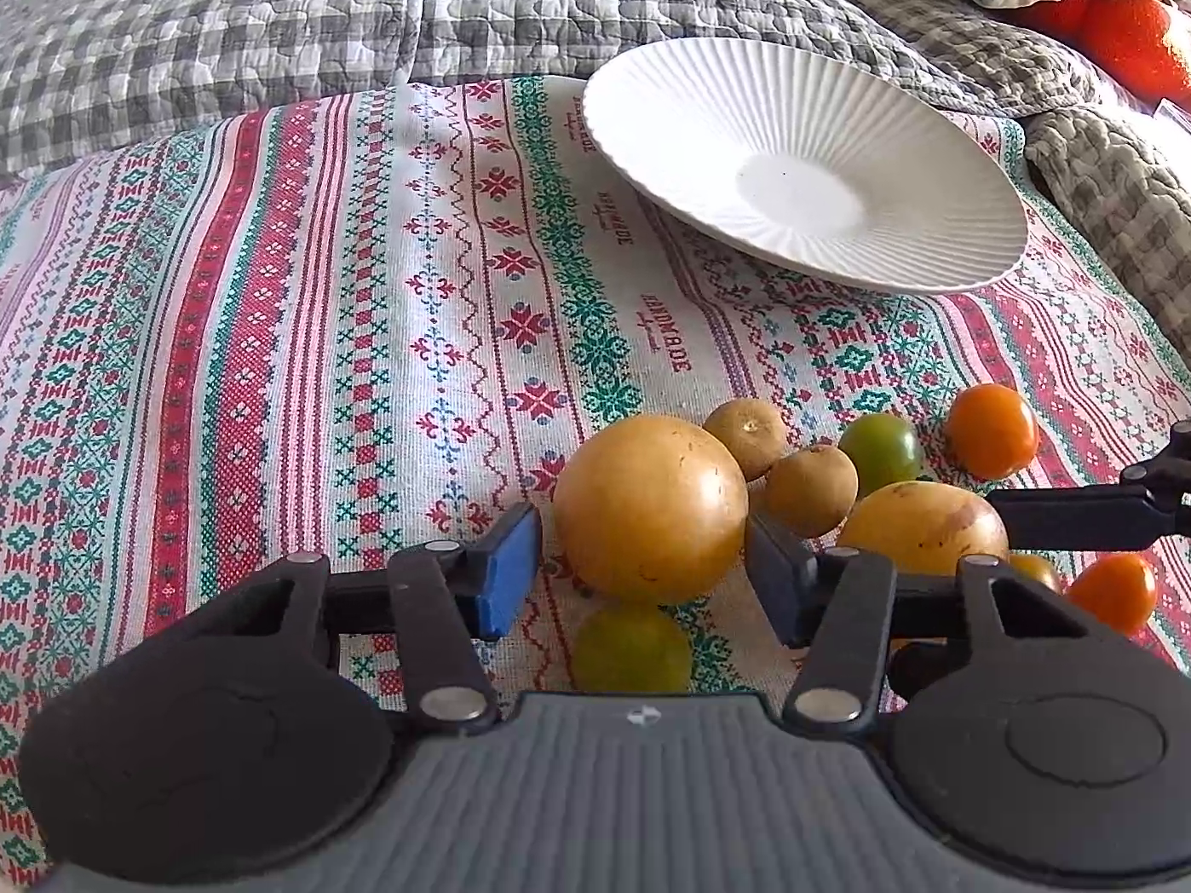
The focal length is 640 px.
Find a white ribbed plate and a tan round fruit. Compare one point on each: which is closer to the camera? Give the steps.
White ribbed plate: pixel (796, 158), depth ≈ 30.8 cm
Tan round fruit: pixel (748, 427), depth ≈ 18.2 cm
Compare the depths: 18.2 < 30.8
Closer: tan round fruit
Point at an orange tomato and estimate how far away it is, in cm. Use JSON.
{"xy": [990, 427], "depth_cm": 19.2}
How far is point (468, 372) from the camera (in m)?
0.200
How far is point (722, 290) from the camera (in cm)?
24.7
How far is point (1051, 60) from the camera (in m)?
0.373
